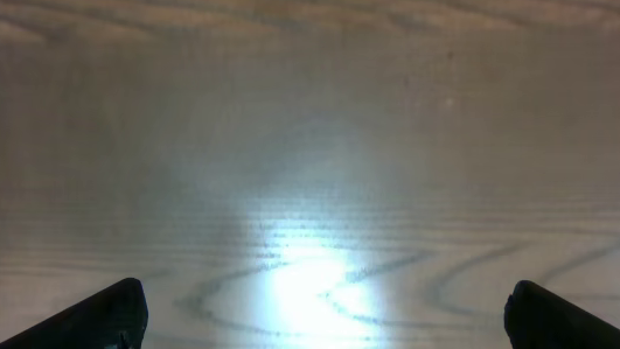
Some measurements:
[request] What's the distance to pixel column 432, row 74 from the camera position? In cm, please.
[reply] 28 cm, roughly.
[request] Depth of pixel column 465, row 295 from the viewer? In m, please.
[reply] About 0.34 m from the camera.
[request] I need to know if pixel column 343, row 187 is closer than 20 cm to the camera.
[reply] no
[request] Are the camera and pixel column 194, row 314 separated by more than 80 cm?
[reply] no
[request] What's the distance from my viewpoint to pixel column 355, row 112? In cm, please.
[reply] About 29 cm from the camera.
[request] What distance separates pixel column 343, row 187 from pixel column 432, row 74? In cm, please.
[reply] Around 11 cm.
